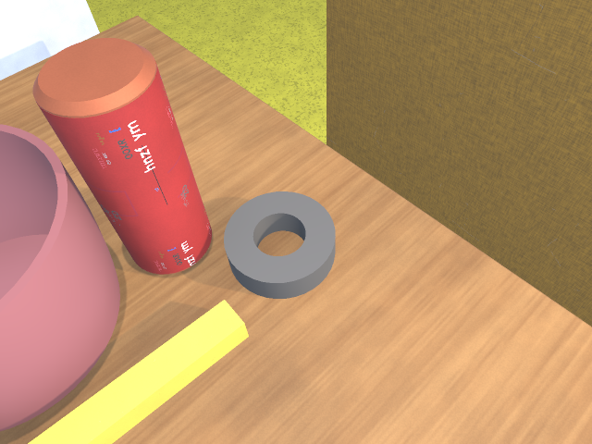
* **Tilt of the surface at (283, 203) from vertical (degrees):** 90
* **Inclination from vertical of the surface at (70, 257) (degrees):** 1
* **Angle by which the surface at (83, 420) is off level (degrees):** 0
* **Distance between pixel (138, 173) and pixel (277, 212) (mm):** 99
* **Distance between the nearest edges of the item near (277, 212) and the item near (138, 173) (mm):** 12
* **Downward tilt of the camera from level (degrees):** 53
